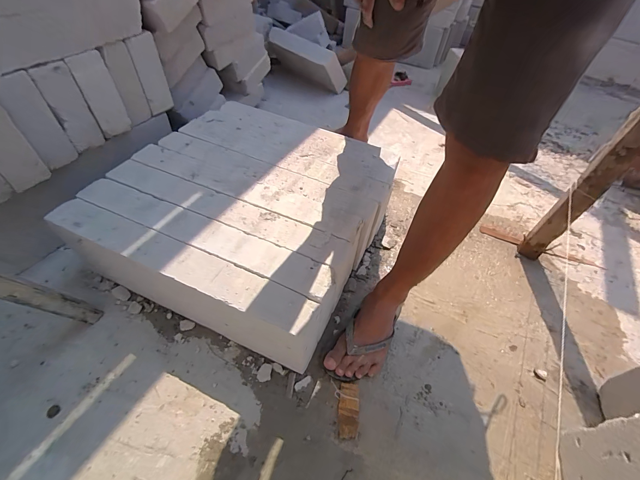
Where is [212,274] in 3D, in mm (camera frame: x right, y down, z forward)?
(-196, 63, 558)

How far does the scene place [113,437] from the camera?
540 mm

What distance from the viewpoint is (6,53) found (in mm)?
550

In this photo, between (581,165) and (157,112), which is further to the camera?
(581,165)

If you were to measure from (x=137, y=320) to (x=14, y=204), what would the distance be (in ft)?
1.11

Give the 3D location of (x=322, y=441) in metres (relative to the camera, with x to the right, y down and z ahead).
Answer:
(0.006, 0.374, 0.570)

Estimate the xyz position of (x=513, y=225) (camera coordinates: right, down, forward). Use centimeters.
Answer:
(60.9, -4.7, 96.7)

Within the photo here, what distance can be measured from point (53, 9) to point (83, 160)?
29.8 cm

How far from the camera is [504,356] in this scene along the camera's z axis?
0.70 meters

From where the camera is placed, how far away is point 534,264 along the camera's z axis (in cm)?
88.4

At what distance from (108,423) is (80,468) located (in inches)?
2.68

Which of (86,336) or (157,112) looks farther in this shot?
(157,112)

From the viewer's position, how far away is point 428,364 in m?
0.68

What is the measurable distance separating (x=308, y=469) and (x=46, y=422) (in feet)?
1.55

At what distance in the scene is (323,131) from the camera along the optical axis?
88.7cm

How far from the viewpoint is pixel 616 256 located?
0.92 m

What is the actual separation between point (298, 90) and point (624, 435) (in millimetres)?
1457

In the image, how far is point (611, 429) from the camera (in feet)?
1.65

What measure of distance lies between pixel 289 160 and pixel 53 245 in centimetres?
62.2

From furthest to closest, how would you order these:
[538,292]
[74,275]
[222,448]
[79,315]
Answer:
[538,292] → [74,275] → [79,315] → [222,448]

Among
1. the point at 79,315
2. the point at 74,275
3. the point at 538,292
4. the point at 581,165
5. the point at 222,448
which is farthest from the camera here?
the point at 581,165

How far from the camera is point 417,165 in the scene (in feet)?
3.77
